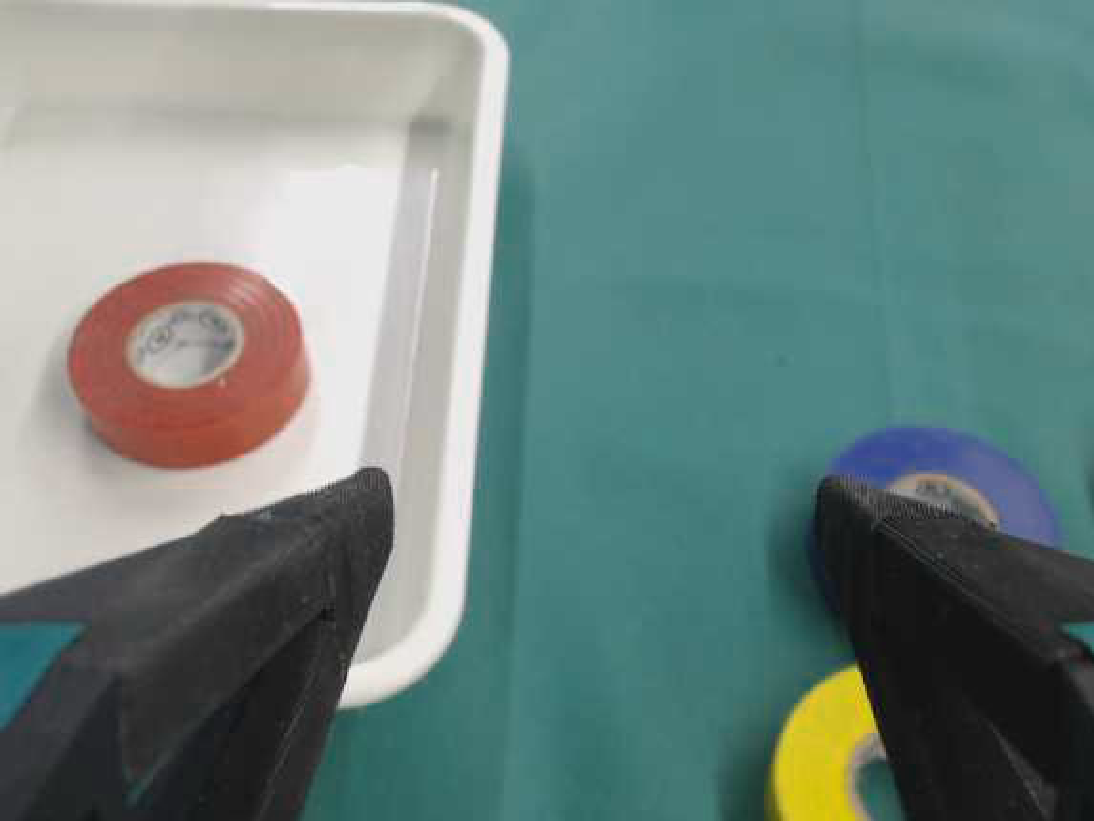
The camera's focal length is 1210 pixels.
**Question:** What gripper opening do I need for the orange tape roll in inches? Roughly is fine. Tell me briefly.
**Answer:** Approximately 3 inches.

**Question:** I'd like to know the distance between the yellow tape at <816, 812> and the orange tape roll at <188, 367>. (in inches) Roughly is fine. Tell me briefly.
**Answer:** approx 10 inches

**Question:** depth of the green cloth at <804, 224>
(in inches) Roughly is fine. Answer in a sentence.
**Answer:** It's 18 inches away.

